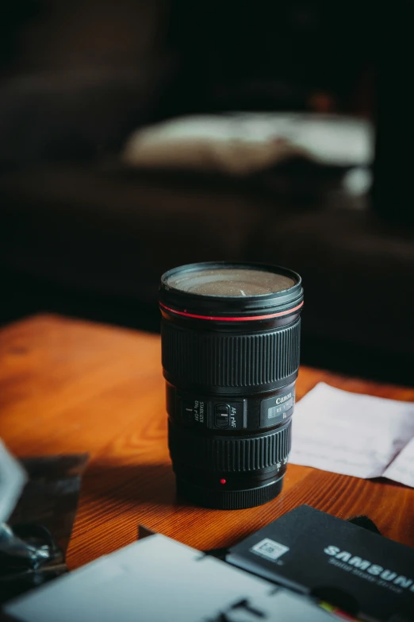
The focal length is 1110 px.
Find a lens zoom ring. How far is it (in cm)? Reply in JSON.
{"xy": [231, 357], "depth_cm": 63.0}
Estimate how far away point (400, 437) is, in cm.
77.3
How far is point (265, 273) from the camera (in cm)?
69.1
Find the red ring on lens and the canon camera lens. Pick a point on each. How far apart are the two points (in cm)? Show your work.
Red ring on lens: at (232, 319), depth ≈ 62.2 cm
Canon camera lens: at (231, 379), depth ≈ 63.4 cm
Gap across the image ≈ 3.4 cm
Depth gap = 63.4 − 62.2 = 1.2 cm
Total distance = √(gap across the image² + depth gap²) = √(3.4² + 1.2²) = 3.6 cm
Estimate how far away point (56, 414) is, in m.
0.824
